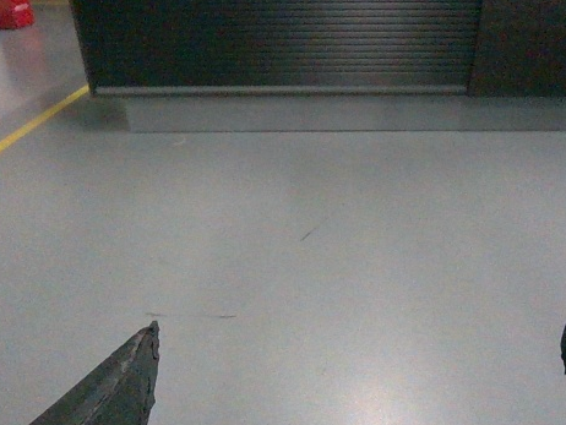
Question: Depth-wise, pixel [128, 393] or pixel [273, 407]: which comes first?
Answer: Pixel [128, 393]

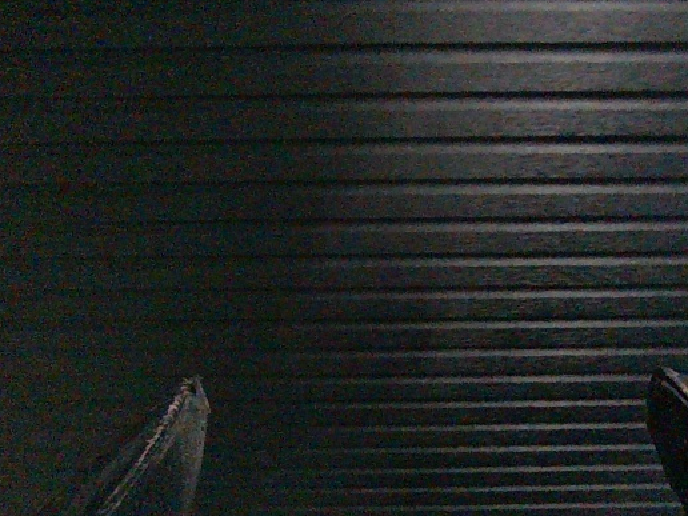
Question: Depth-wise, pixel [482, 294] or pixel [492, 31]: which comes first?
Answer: Pixel [492, 31]

